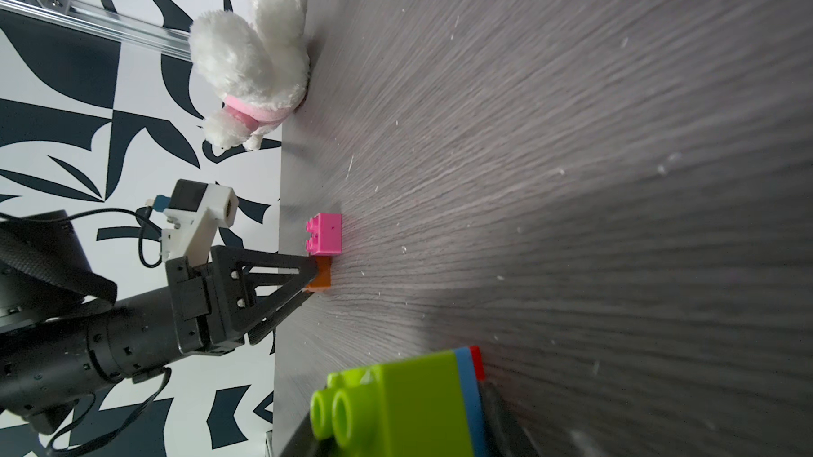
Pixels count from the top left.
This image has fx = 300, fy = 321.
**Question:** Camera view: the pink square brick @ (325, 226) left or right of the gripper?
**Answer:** left

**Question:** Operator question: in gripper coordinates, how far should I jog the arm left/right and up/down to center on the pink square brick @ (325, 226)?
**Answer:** 8.0 centimeters to the left, 2.6 centimeters down

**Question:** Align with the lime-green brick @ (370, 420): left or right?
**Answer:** left

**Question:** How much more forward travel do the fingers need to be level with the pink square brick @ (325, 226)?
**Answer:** 16.1 centimeters

